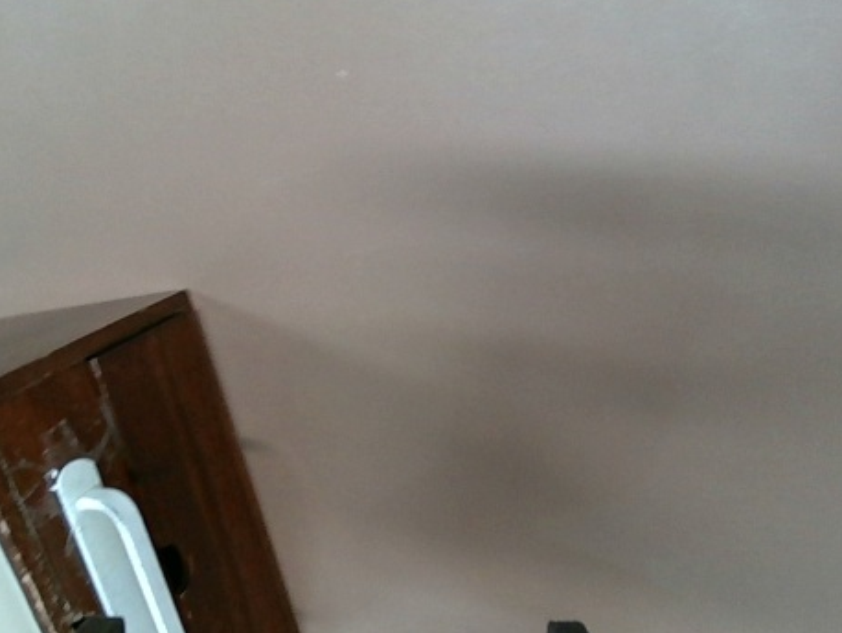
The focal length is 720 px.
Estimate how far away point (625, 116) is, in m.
0.394
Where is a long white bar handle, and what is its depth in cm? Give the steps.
Pixel: (111, 536)
Opposite edges: (104, 607), (165, 581)
Apparent size = √((165 − 104)² + (607 − 581)²) = 66 px
True size ≈ 4.1 cm
Distance from the camera = focal length × true size / apparent size = 720 × 4.1 / 66 = 44.7 cm
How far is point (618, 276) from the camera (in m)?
0.430
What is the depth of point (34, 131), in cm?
54.1
